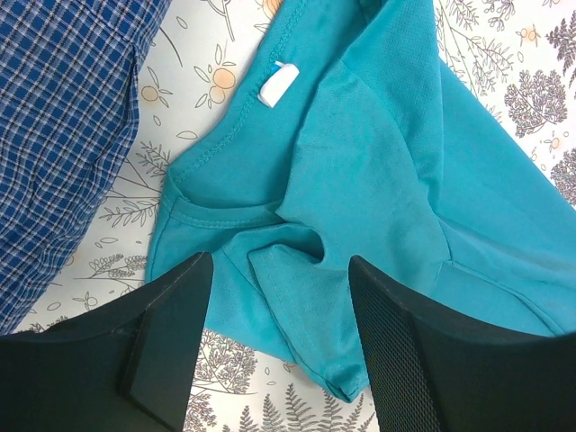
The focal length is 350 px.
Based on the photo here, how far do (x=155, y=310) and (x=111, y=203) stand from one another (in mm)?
135

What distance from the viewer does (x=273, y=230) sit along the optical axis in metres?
0.22

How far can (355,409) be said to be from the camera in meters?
0.30

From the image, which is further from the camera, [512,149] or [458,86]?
[512,149]

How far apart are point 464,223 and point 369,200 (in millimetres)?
97

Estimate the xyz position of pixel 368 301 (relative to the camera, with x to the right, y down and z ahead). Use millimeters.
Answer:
(28, 26, 114)

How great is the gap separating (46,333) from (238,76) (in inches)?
6.88

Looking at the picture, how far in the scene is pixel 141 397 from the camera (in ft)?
0.26

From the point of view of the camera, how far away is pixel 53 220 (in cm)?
16.6

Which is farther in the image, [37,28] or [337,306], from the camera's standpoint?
[337,306]

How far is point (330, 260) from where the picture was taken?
218mm

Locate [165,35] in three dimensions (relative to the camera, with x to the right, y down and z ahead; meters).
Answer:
(-0.062, -0.099, 0.188)

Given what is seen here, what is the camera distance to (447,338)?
0.06 m

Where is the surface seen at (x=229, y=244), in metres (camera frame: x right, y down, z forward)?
(-0.032, 0.015, 0.218)

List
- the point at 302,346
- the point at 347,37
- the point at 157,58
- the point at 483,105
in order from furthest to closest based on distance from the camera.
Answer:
the point at 483,105 > the point at 302,346 > the point at 347,37 > the point at 157,58

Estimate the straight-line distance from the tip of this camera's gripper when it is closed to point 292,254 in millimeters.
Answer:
74

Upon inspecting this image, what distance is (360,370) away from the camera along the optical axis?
0.829 feet

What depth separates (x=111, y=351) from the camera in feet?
0.21

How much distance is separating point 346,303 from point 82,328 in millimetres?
182

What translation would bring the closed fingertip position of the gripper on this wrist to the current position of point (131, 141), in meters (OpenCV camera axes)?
(-0.067, -0.054, 0.013)

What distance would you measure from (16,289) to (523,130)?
36.2 centimetres

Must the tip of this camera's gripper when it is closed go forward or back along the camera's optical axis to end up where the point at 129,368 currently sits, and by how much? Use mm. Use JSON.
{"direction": "back", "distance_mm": 77}

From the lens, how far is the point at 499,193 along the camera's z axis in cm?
28.5

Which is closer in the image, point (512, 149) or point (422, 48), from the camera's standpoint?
point (422, 48)

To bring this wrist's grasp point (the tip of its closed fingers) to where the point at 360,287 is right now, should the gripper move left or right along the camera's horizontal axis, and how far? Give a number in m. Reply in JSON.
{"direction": "right", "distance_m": 0.030}

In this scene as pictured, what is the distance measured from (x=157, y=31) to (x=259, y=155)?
3.34 inches

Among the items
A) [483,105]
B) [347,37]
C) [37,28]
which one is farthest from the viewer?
[483,105]
